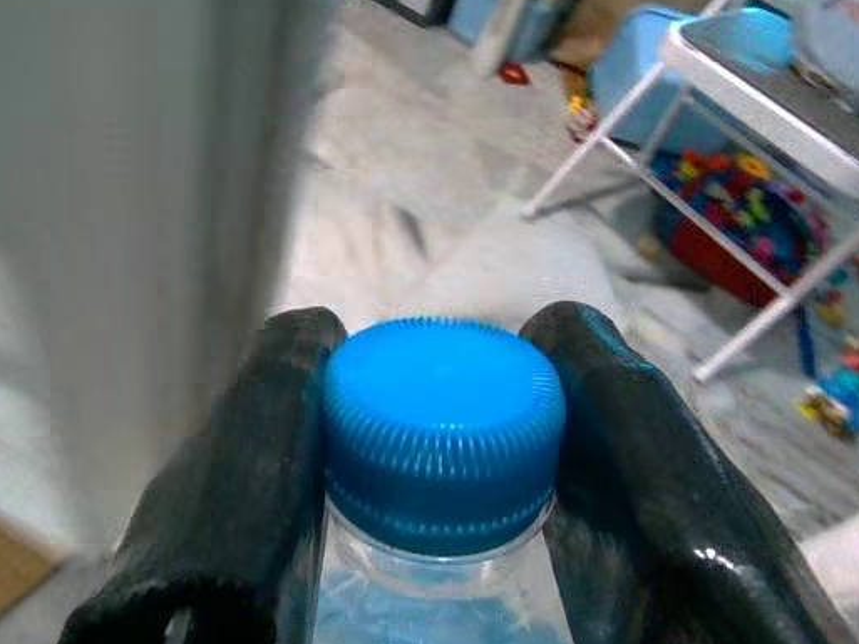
- Tell me how wide the bright blue ribbed cap is. Reply in plain English.
- My estimate is 25 mm.
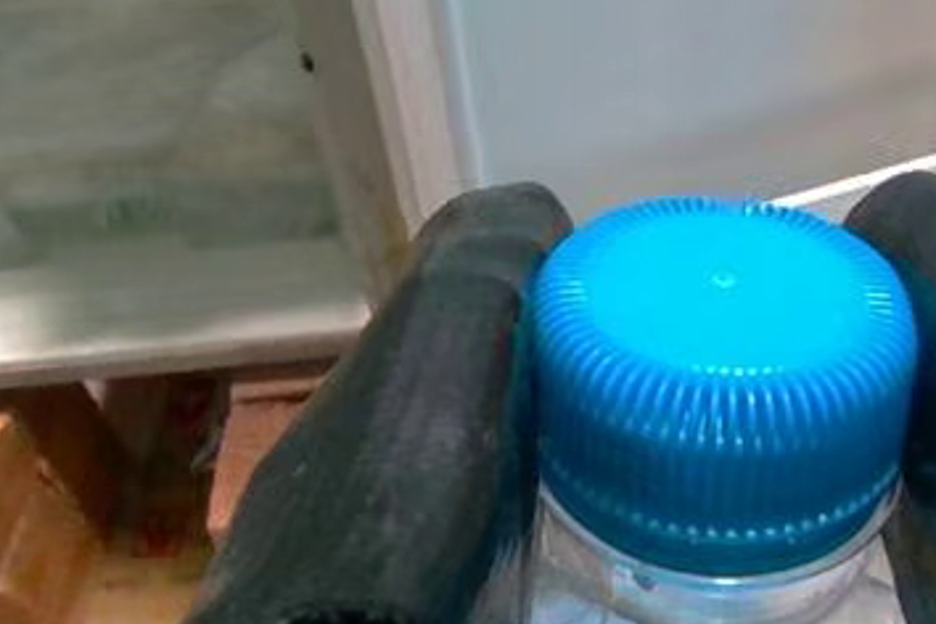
- Tell me how wide the cap is. Reply in plain English.
- My estimate is 25 mm.
